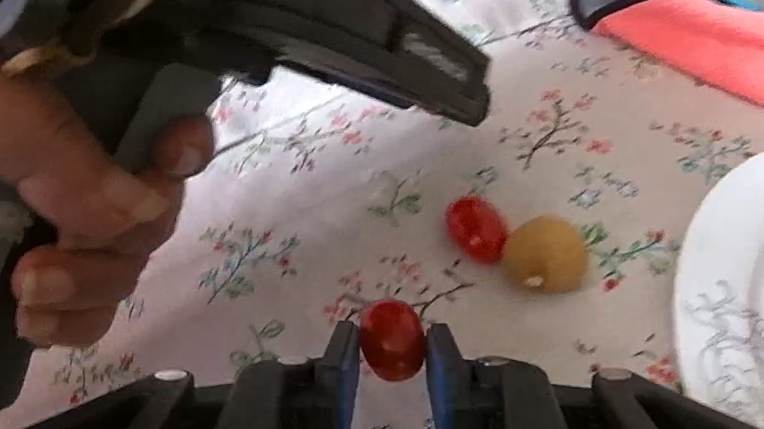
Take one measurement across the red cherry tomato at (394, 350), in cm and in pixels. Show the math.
True size: about 2.0 cm
Opposite edges: (384, 300), (401, 381)
Apparent size = sqrt((401 - 384)^2 + (381 - 300)^2) = 83 px
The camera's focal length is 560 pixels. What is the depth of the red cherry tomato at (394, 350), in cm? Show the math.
Distance = focal length * true size / apparent size = 560 * 2.0 / 83 = 13.5 cm
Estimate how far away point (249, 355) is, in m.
0.203
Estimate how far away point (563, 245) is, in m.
0.185
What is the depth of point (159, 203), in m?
0.119
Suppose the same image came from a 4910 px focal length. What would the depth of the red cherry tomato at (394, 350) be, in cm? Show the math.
Distance = focal length * true size / apparent size = 4910 * 2.0 / 83 = 118.3 cm
